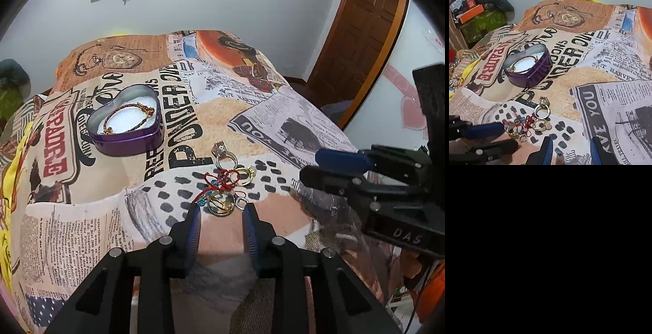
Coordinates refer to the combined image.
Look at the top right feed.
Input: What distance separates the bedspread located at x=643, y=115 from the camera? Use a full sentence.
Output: The bedspread located at x=643, y=115 appears at a camera distance of 0.174 m.
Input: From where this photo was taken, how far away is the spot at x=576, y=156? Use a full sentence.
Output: The camera's distance to the spot at x=576, y=156 comes out to 0.133 m.
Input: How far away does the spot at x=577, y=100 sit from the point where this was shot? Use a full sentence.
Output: The range from the camera to the spot at x=577, y=100 is 0.194 m.
